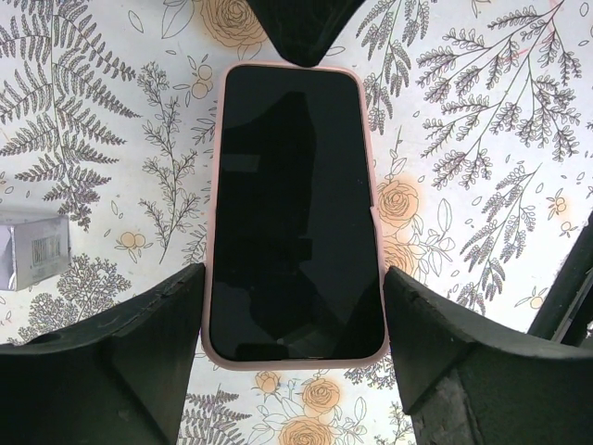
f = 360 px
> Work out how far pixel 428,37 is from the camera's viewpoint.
19.5 cm.
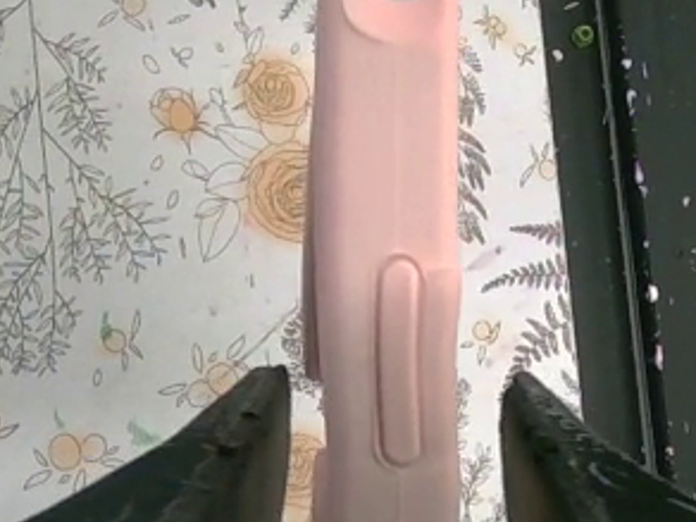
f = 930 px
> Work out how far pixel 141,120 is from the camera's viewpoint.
36.3 cm.
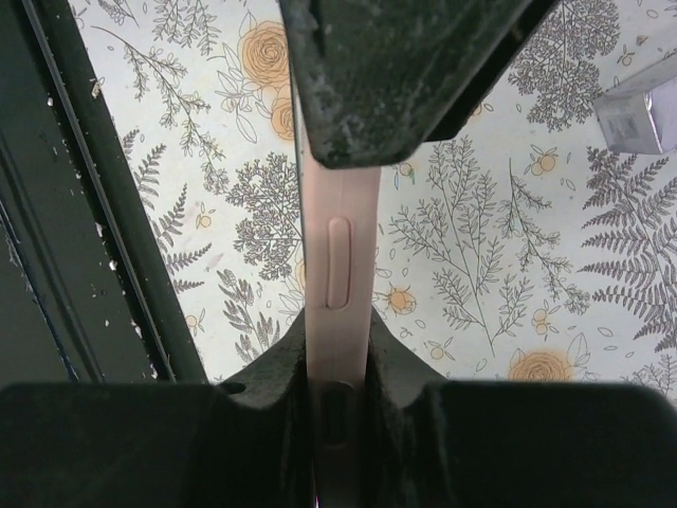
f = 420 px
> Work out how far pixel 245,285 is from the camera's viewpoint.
29.1 cm.
